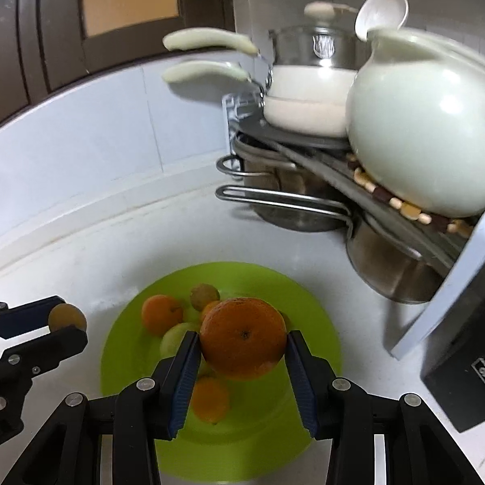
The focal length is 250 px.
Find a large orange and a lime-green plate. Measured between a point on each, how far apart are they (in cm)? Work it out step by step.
Large orange: at (244, 331), depth: about 10.6 cm
Lime-green plate: at (260, 434), depth: about 16.4 cm
Offset across the image: about 10.2 cm
Depth offset = 16.4 - 10.6 = 5.8 cm
Distance = sqrt(offset across the image^2 + depth offset^2) = sqrt(10.2^2 + 5.8^2) = 11.7 cm
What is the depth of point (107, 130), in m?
0.317
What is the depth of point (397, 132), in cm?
12.0
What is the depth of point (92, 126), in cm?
29.9
